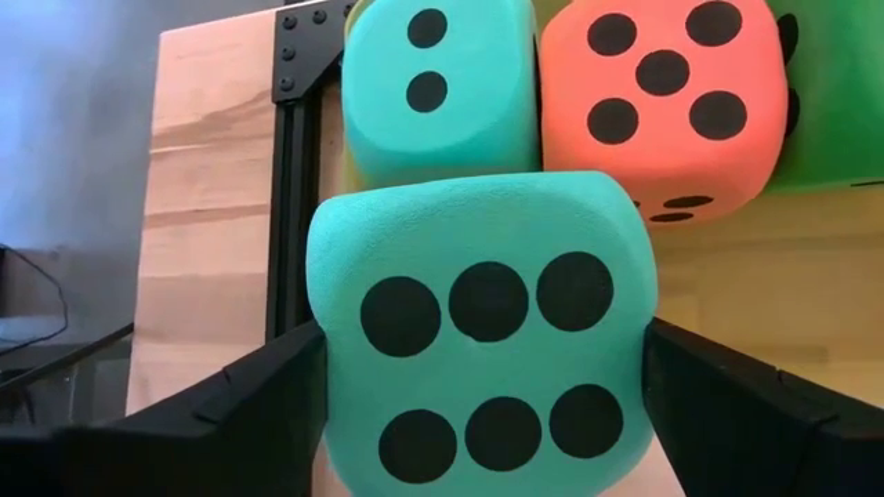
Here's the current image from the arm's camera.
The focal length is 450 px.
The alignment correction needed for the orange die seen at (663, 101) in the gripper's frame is 6.2 cm right and 5.2 cm up.
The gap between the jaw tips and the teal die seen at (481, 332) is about 1.6 cm.
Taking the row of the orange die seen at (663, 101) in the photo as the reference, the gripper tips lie below it.
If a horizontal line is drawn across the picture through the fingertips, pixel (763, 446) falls below it.
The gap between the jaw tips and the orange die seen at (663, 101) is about 10.1 cm.
